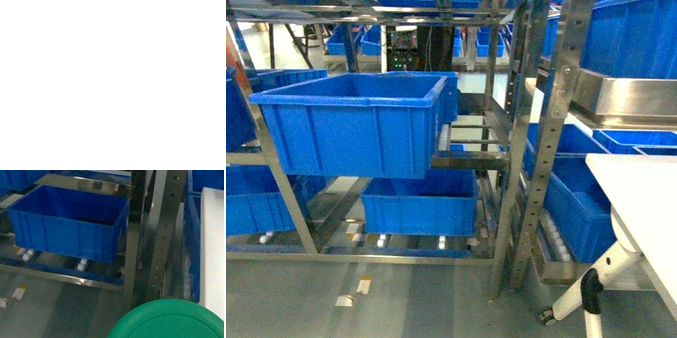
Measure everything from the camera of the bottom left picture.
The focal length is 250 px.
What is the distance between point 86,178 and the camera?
2.098 ft

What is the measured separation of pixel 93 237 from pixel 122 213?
156 mm

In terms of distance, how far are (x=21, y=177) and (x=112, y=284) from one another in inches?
20.86

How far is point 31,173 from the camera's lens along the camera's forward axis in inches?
21.78

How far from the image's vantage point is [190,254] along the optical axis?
2.854ft

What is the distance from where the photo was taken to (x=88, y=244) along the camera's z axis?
3.242ft

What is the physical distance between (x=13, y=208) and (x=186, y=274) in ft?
2.29

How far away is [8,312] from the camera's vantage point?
115.3 cm

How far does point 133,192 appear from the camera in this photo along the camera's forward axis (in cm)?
65.5

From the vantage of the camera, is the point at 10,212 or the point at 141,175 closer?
the point at 141,175

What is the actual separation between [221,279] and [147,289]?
1.915 feet

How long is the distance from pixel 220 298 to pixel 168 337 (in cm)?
32.3

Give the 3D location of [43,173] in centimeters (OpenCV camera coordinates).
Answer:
(-15.2, -17.9, 60.4)

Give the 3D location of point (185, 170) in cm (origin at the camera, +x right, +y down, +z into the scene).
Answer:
(17.8, -20.2, 62.1)

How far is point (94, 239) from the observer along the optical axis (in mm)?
971

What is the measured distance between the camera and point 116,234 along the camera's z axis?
37.83 inches

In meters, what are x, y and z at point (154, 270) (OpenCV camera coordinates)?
(0.149, 0.060, 0.883)

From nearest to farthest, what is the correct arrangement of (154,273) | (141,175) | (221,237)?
(221,237) < (141,175) < (154,273)

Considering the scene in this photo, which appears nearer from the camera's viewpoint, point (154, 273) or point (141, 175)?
point (141, 175)

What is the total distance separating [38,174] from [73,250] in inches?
18.63

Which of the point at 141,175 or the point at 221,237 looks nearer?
the point at 221,237

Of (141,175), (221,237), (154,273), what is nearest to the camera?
(221,237)

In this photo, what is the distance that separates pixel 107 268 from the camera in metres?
1.18
